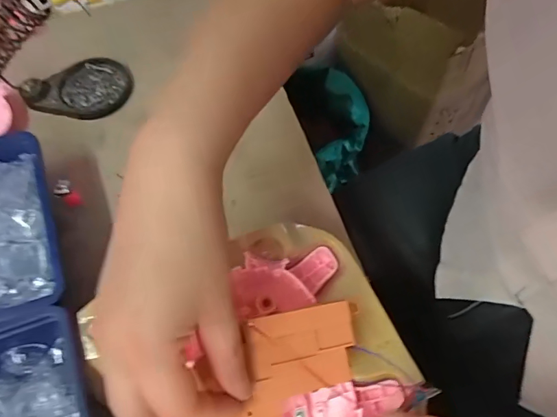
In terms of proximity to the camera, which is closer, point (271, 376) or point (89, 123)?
point (271, 376)

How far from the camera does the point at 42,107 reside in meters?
0.415

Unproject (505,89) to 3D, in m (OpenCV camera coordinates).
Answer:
(0.125, -0.066, 0.238)

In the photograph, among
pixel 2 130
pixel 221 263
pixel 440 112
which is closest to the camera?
pixel 221 263

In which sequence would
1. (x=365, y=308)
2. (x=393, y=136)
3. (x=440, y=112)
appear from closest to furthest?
(x=365, y=308) < (x=440, y=112) < (x=393, y=136)

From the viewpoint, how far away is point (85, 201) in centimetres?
37.0

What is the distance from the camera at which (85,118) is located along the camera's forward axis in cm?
41.0

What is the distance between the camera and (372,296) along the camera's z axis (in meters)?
0.292

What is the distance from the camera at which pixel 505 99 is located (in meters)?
0.237

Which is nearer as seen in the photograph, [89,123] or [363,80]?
[89,123]

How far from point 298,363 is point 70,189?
25.6cm

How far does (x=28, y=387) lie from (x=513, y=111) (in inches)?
13.02

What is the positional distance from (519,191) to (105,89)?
0.364 metres

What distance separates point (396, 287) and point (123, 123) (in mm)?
287

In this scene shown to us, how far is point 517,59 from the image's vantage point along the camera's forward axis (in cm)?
23.0

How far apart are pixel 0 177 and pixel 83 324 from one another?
0.450 feet

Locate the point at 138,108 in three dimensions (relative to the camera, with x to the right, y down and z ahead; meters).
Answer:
(-0.128, -0.091, 0.403)

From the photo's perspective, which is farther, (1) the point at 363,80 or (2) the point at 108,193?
(1) the point at 363,80

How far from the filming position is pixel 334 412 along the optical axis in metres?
0.262

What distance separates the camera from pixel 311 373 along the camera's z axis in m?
0.236

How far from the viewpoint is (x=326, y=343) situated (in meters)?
0.240

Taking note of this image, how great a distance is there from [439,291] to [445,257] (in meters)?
0.029

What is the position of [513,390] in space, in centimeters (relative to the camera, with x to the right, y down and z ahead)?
(17.1, 13.3, 31.4)
